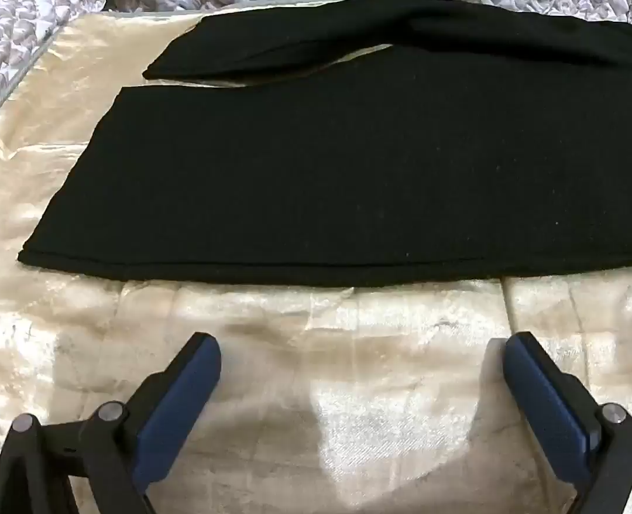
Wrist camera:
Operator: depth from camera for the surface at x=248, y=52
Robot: 23.6 cm.
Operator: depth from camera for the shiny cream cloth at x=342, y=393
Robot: 10.4 cm.
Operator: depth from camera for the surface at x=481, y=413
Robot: 9.3 cm.
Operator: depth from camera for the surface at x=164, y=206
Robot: 15.7 cm.
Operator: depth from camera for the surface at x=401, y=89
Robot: 19.2 cm.
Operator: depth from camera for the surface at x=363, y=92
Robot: 19.6 cm.
